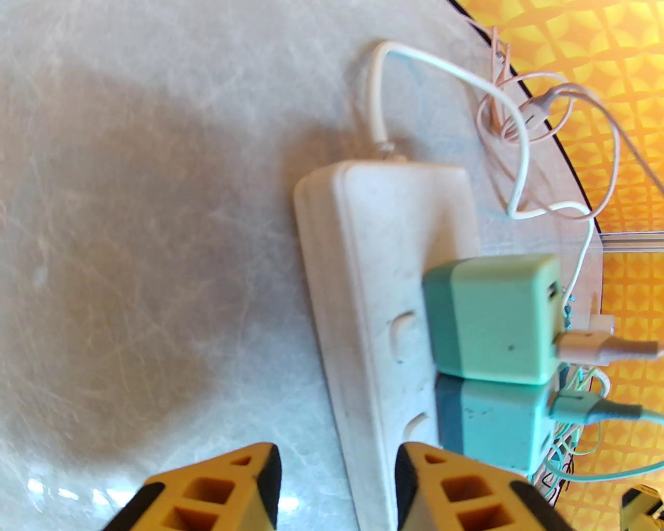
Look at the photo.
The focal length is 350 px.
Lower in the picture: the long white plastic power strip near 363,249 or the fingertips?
the fingertips

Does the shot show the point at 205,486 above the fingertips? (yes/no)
no

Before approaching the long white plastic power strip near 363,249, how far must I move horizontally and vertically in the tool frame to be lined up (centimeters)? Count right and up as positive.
1.7, 4.3

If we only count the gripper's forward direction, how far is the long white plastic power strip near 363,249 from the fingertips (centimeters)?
3.5

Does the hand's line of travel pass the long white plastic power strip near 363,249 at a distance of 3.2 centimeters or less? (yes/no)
no

